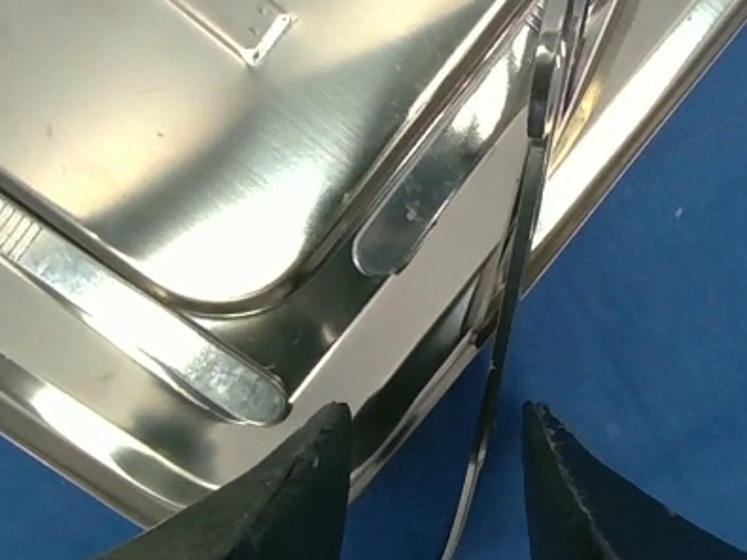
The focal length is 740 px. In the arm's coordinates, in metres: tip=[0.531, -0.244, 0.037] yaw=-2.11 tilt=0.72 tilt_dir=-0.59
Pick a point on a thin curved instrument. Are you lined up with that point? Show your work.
Thin curved instrument: pixel (502, 360)
Going straight down, the gripper lands at: (438, 398)
Offset right in the image ≈ 0.014 m
Offset up in the image ≈ 0.008 m
Image right, in the arm's axes = (cos(yaw), sin(yaw)) = (cos(-2.11), sin(-2.11)) = (-0.513, -0.858)
Image up, in the arm's axes = (-sin(yaw), cos(yaw)) = (0.858, -0.513)
Move = offset right · image right + offset up · image up = 0.014 · (-0.513, -0.858) + 0.008 · (0.858, -0.513) = (0.000, -0.016) m
New position = tip + move = (0.531, -0.244) + (0.000, -0.016) = (0.531, -0.260) m
Distance to move = √(0.000² + (-0.016)²) = 0.016 m
Lined up (within 0.02 m)? 0.016 < 0.02, so yes
